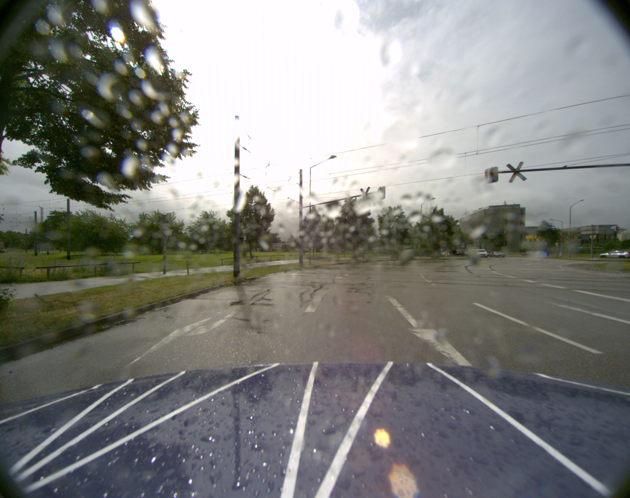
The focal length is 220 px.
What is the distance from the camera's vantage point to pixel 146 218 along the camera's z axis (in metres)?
45.2

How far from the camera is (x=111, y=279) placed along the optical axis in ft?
40.7

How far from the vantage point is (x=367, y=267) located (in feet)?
65.9

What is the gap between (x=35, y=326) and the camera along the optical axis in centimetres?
455

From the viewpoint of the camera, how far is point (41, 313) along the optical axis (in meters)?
5.13

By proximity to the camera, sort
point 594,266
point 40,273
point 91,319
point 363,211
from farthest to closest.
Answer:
point 363,211
point 594,266
point 40,273
point 91,319

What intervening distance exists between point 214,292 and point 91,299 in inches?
146

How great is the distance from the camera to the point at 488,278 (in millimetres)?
12230

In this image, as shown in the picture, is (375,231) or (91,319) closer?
(91,319)

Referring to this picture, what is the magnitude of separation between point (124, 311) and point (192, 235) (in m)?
50.5

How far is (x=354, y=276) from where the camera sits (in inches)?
525

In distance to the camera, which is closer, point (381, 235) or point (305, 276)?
point (305, 276)

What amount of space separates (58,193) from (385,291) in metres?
10.4

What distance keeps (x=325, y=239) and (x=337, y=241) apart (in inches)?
399

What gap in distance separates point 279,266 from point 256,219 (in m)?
9.25

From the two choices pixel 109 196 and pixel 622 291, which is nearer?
pixel 109 196

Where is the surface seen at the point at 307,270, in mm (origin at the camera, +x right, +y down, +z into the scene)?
(-729, 1536, 17552)

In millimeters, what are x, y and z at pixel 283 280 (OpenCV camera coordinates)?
(-1770, 1592, 12101)

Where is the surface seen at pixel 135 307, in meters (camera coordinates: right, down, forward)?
(-5.01, 1.55, 6.11)

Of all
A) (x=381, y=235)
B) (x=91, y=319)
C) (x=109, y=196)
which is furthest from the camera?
(x=381, y=235)

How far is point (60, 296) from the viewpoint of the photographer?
798 cm

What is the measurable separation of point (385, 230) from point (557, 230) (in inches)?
2506

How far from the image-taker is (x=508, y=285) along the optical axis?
982 cm
